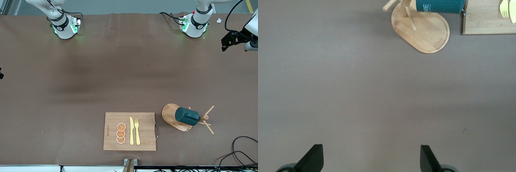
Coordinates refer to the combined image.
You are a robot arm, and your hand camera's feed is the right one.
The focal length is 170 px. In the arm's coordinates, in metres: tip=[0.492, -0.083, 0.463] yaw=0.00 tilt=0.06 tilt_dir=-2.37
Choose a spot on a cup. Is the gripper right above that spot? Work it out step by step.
Cup: at (440, 0)
Spot straight below the gripper: (384, 92)
Gap right in the image ≈ 0.131 m
Gap up in the image ≈ 0.230 m
Image right, in the arm's axes = (cos(yaw), sin(yaw)) = (cos(0.00), sin(0.00)) = (1.000, 0.000)
Image up, in the arm's axes = (-sin(yaw), cos(yaw)) = (0.000, 1.000)
Move = gap right × image right + gap up × image up = 0.131 × (1.000, 0.000) + 0.230 × (0.000, 1.000) = (0.131, 0.230) m
New position = tip + move = (0.492, -0.083) + (0.131, 0.230) = (0.623, 0.147) m
Length of the move = √(0.131² + 0.230²) = 0.265 m
Lined up (within 0.02 m)? 0.265 ≥ 0.02, so no
